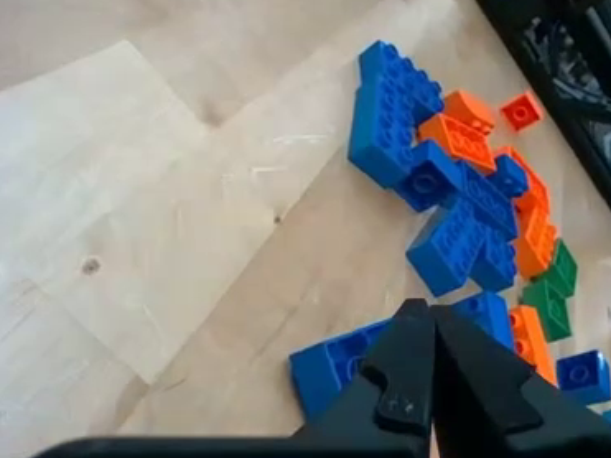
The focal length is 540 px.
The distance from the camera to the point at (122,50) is 219 millimetres.
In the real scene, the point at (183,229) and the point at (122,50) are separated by 76 millimetres, point to point.
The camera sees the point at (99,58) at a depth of 210 millimetres.
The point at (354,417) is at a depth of 60 millimetres.
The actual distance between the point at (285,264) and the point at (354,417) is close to 171 millimetres.
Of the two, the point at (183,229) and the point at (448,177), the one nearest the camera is the point at (183,229).
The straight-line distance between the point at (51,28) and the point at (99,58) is 17 millimetres.
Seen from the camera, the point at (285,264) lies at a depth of 231 millimetres.
